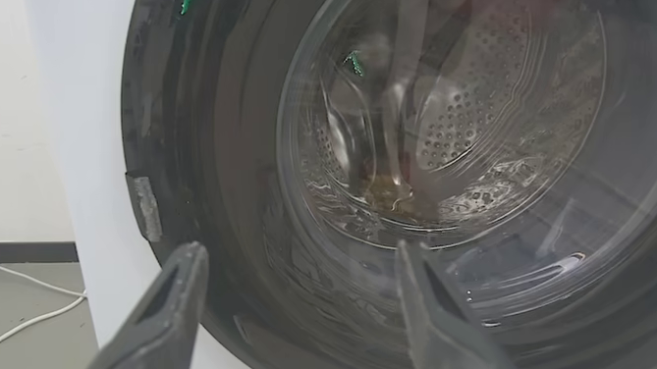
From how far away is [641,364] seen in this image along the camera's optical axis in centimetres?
40.4

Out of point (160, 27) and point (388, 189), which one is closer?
point (160, 27)

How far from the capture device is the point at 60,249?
1079 mm

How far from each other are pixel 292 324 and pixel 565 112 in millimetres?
290

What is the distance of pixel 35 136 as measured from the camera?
95.2 cm

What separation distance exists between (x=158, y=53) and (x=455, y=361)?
0.873 feet

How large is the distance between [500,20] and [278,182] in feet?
0.674

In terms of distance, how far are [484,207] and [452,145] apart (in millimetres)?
69

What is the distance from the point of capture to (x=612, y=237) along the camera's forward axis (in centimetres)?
40.3

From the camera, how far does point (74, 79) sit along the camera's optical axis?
30.9cm

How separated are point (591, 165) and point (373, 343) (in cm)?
24.2

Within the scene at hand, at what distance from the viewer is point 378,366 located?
40.3 cm

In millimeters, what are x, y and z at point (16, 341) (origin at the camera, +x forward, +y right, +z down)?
(849, -581, 290)

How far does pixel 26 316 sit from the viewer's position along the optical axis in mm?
912

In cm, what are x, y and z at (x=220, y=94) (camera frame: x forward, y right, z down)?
(30.9, -6.8, -5.6)

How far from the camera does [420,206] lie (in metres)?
0.446

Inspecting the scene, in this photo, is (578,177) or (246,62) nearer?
(246,62)

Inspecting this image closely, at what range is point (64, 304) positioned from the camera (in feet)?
3.118

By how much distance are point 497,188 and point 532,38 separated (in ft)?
0.435

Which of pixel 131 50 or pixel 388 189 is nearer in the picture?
pixel 131 50

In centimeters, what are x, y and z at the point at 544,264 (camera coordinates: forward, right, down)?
(42.8, 19.1, 7.1)
